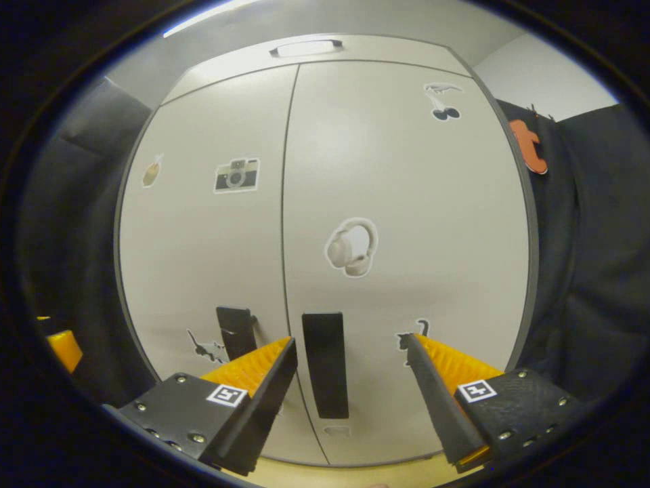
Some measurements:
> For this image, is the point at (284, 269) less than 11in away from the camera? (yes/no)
Yes.
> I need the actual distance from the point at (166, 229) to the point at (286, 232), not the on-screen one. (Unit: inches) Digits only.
5.3
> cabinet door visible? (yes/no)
Yes.
